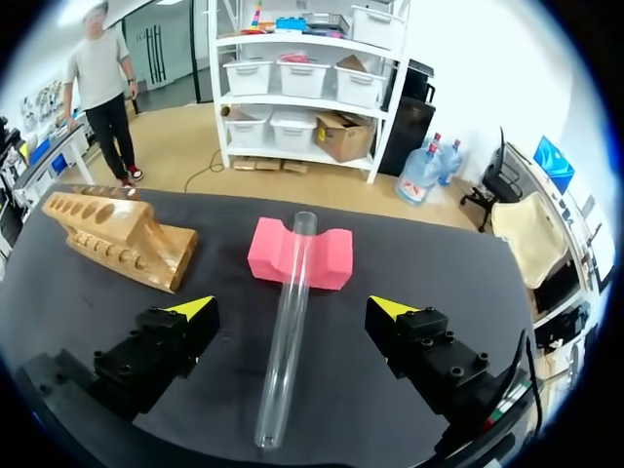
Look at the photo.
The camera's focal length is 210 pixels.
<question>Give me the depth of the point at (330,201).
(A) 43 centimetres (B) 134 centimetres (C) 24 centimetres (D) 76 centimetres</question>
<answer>B</answer>
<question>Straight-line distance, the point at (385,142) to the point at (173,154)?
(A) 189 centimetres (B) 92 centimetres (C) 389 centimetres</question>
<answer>A</answer>
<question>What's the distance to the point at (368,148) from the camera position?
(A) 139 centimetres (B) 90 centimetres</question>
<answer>A</answer>
